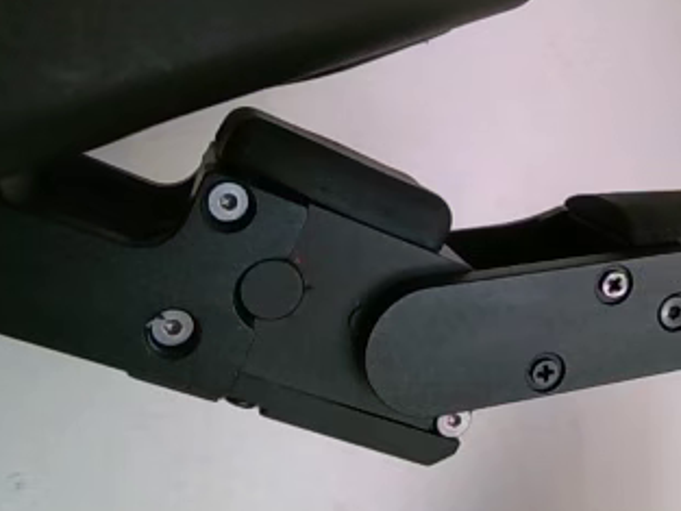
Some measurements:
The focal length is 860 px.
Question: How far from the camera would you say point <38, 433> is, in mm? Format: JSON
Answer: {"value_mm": 115}

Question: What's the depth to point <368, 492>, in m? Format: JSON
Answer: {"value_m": 0.154}

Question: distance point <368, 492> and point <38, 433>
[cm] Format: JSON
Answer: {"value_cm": 6.1}

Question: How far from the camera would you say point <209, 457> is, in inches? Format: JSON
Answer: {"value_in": 5.2}

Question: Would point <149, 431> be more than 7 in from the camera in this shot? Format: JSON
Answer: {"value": false}

